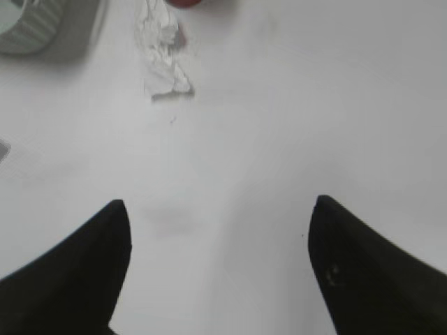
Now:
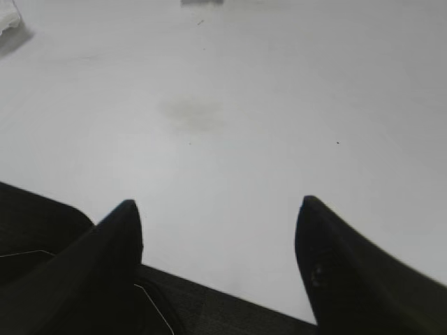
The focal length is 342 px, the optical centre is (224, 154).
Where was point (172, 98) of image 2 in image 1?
[153, 205]
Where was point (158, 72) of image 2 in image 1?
[137, 180]
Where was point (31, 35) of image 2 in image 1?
[7, 148]
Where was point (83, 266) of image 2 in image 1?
on the gripper
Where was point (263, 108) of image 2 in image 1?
[236, 208]
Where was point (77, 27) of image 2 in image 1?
[51, 136]
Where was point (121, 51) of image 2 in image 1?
[99, 159]
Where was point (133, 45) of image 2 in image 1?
[109, 152]
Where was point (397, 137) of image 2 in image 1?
hidden
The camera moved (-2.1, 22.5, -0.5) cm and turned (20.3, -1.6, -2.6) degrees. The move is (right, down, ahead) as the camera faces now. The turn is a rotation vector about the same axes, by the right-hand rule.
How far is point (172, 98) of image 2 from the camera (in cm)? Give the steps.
Match in image 1: (153, 205)
Lens distortion: small
Without the rotation = (153, 205) rotated by (-20.3, 1.6, 2.6) degrees = (149, 337)
Disparity in y = 337 - 98 = 239 px
Pixels from centre = 337 - 154 = 183 px
Depth = (focal length * move down - pixels from centre * move ahead) / disparity = (342 * 22.5 - 183 * (-0.5)) / 239 = (7695 - (-91.5)) / 239 = 7786.5 / 239 = 32.6 cm
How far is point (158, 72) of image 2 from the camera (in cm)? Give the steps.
Match in image 1: (137, 180)
Lens distortion: small
Without the rotation = (137, 180) rotated by (-20.3, 1.6, 2.6) degrees = (135, 306)
Disparity in y = 306 - 72 = 234 px
Pixels from centre = 306 - 154 = 152 px
Depth = (focal length * move down - pixels from centre * move ahead) / disparity = (342 * 22.5 - 152 * (-0.5)) / 234 = (7695 - (-76)) / 234 = 7771 / 234 = 33.2 cm
